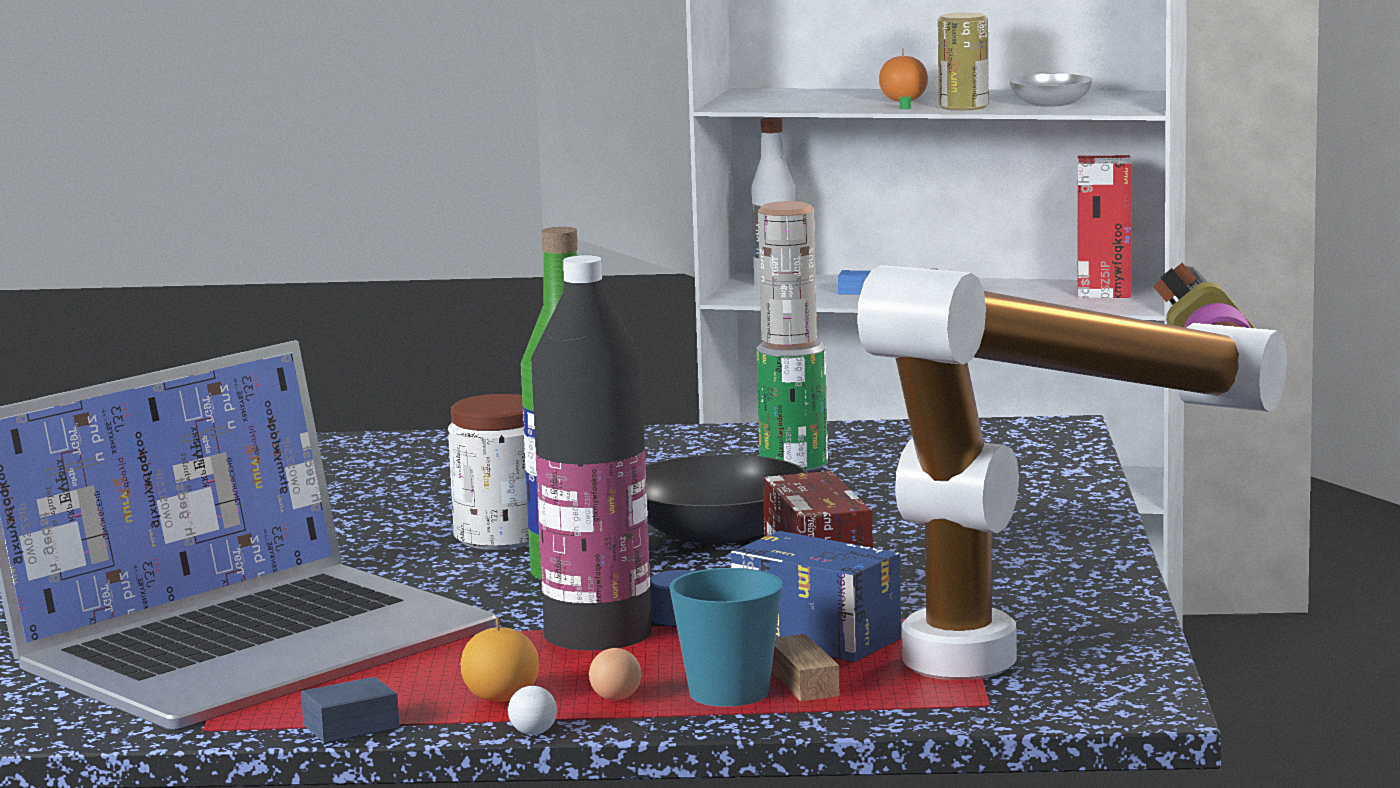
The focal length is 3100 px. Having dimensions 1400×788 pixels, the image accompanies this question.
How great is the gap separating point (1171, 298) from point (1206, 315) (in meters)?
0.140

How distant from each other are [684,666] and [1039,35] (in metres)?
1.963

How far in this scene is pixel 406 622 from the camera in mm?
2535

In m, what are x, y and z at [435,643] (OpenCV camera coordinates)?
(-0.214, 0.201, 2.503)

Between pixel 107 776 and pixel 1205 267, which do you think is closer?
pixel 107 776

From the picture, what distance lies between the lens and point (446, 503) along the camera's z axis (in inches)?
114.69

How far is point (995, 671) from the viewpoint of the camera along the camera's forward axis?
239.2cm

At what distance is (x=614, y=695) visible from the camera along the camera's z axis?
235.5 cm

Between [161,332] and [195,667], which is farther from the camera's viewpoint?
[161,332]

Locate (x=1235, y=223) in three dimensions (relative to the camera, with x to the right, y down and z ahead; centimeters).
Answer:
(75.6, -24.1, 437.7)

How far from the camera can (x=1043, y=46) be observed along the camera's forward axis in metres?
4.214

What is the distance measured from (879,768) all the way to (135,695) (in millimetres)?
577

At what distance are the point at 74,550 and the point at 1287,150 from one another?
2.310 meters

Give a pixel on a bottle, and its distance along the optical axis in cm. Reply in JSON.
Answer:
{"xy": [590, 470], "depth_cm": 244.8}

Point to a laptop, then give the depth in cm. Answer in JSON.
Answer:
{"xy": [191, 546], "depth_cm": 259.7}

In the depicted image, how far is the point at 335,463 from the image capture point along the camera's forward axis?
306.3 centimetres

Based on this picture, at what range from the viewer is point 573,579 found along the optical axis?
8.115ft

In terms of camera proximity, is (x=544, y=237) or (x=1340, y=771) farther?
(x=1340, y=771)

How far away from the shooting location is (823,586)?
7.999 feet
